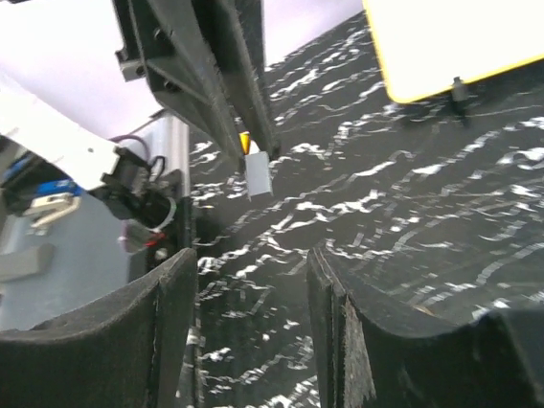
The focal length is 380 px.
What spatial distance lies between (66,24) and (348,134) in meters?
0.541

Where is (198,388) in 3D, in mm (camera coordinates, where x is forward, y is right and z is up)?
(450, -89, -224)

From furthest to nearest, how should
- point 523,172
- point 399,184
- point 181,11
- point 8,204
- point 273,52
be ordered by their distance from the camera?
point 8,204
point 273,52
point 399,184
point 523,172
point 181,11

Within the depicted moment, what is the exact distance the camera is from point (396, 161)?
0.480m

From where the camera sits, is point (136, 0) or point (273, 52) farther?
point (273, 52)

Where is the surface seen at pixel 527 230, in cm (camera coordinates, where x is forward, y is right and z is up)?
(36.5, 25.0, -2.6)

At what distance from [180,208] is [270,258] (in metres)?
0.216

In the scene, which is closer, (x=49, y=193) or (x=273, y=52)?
(x=273, y=52)

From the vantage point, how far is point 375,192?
47.0cm

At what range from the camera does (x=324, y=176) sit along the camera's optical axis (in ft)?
1.722

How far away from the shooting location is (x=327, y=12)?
2.339ft

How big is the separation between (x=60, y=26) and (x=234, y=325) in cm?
61.0

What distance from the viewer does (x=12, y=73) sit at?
724mm

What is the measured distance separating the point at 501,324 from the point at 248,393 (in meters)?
0.434

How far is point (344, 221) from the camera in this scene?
47.1 centimetres

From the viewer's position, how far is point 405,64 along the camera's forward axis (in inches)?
18.99

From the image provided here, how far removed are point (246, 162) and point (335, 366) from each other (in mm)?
117

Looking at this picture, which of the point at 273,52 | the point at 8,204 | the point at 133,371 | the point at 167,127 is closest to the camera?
the point at 133,371

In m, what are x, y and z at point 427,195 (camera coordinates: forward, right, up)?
(0.434, 0.180, 0.009)

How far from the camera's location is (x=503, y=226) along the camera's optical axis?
0.377 meters

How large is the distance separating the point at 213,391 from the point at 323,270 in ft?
1.282

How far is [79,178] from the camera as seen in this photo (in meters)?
0.510

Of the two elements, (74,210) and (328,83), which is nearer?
(328,83)
